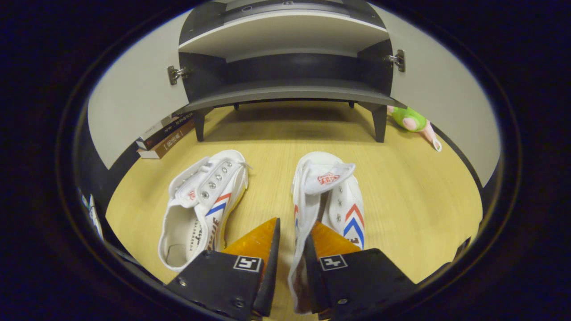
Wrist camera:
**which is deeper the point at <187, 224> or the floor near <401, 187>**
The floor near <401, 187>.

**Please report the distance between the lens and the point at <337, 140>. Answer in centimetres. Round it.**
30 centimetres.

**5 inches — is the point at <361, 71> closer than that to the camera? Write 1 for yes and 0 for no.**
0

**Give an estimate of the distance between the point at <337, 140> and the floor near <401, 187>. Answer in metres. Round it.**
0.18 metres.

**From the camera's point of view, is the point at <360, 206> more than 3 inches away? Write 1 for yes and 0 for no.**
1

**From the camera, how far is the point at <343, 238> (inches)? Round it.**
4 inches.

